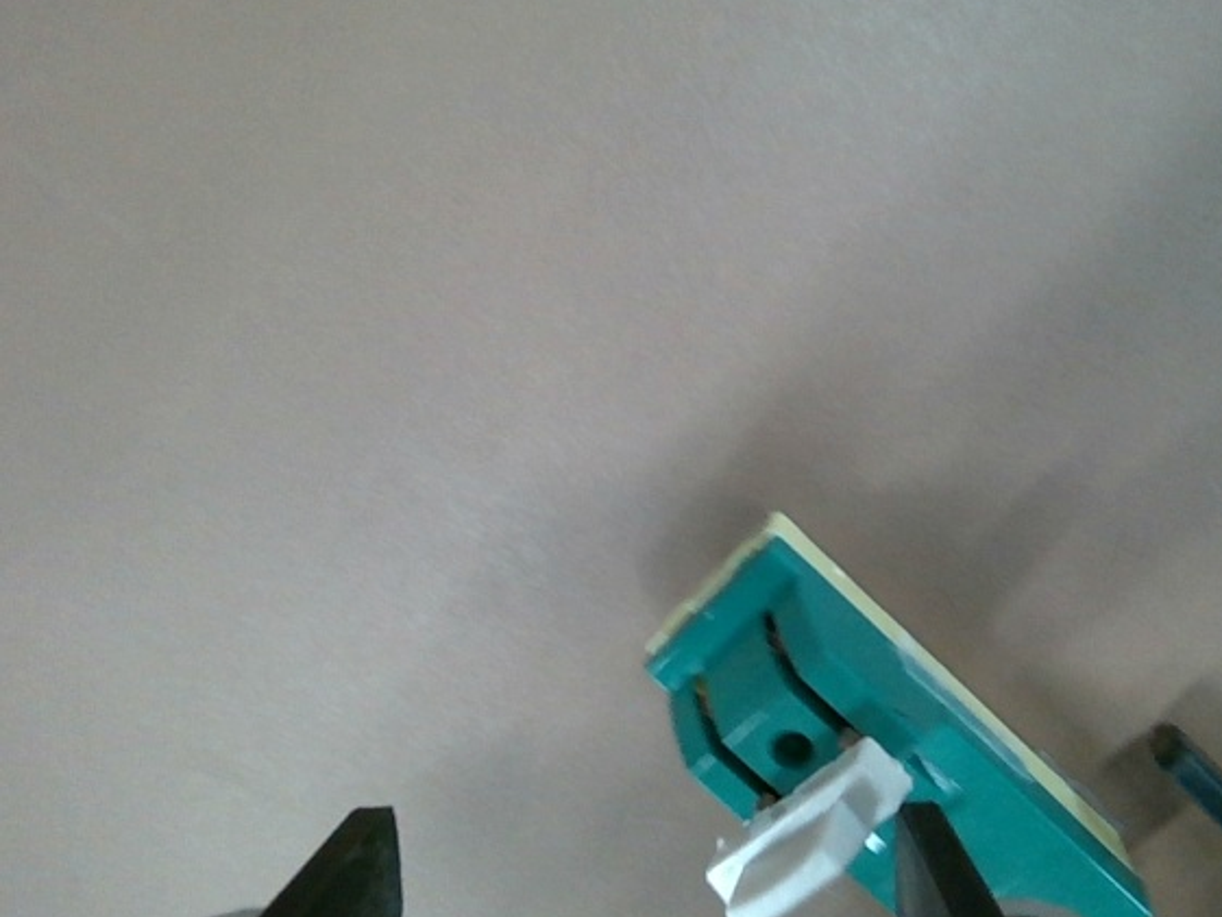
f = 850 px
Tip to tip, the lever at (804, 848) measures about 40 mm.
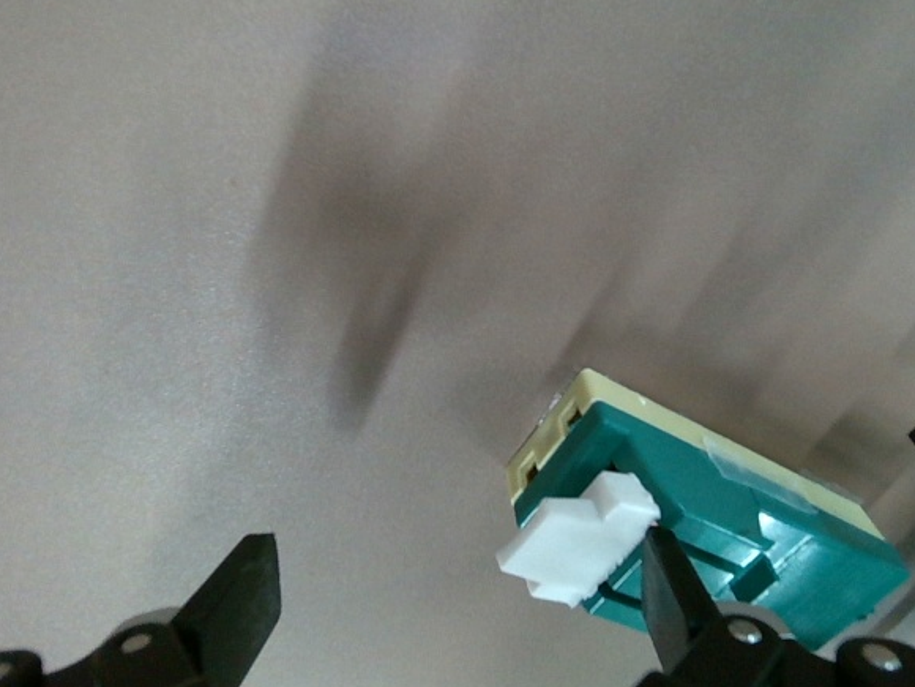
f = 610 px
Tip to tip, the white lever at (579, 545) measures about 40 mm.
